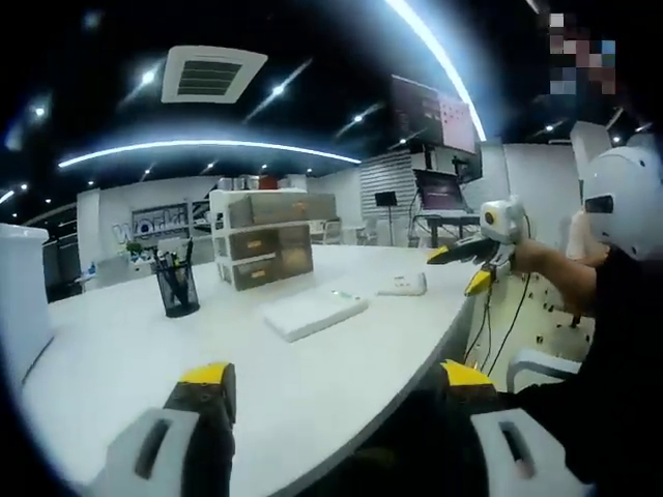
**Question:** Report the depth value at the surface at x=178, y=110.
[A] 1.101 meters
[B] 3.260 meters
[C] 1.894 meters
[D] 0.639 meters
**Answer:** C

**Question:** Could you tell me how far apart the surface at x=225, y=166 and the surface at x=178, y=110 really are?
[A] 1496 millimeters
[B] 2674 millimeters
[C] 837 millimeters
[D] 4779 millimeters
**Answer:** B

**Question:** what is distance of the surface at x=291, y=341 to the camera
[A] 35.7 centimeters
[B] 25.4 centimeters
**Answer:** B

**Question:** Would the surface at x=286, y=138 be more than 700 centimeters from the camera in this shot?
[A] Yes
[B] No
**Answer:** B

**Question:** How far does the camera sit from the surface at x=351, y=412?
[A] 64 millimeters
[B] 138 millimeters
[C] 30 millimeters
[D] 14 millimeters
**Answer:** B

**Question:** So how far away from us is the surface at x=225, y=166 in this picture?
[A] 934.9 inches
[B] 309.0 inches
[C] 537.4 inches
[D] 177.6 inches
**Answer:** D

